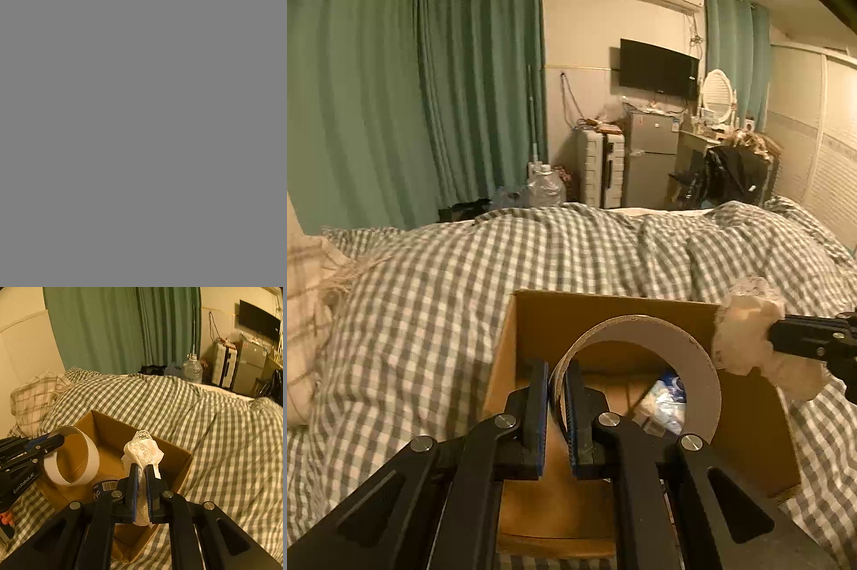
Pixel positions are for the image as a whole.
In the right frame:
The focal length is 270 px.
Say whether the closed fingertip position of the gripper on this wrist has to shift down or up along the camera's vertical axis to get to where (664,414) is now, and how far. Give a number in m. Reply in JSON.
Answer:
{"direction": "down", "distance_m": 0.075}

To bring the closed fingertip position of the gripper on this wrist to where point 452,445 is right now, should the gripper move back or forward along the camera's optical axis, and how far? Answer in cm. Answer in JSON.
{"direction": "back", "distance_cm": 6.6}

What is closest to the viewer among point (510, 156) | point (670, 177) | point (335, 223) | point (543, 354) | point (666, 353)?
point (666, 353)

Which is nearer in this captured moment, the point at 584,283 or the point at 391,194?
the point at 584,283

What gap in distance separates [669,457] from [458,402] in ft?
0.672

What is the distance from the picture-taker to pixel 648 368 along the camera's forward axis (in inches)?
10.86

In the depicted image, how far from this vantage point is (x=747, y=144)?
44.75 inches

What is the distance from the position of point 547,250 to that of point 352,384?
0.300 meters

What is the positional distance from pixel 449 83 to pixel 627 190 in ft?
5.367

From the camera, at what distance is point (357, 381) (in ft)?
0.569

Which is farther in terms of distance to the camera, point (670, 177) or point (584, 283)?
point (670, 177)

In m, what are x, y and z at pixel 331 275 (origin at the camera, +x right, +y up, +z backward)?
(-0.322, 0.019, -0.257)

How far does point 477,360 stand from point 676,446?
22.7cm

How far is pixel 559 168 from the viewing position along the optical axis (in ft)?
6.257

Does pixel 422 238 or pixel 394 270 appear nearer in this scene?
pixel 394 270

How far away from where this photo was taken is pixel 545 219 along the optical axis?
426 mm

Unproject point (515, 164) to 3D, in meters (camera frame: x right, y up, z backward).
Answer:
(-0.450, 1.002, -2.046)

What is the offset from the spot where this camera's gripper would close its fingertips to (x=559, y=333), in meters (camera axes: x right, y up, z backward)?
(-0.002, -0.002, -0.113)

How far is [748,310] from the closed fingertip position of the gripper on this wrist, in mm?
120

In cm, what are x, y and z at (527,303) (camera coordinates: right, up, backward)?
(-3.7, -1.5, -22.1)

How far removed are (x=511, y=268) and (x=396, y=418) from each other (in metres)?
0.223

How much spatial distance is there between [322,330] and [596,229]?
444 mm

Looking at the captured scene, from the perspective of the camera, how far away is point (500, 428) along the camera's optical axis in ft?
0.232

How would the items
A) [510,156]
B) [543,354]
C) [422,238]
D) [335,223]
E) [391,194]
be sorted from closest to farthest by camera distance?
[543,354]
[422,238]
[335,223]
[391,194]
[510,156]

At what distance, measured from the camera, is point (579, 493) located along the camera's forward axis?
0.178 metres

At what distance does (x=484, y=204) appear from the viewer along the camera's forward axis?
6.769ft

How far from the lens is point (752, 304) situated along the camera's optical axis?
0.137 metres
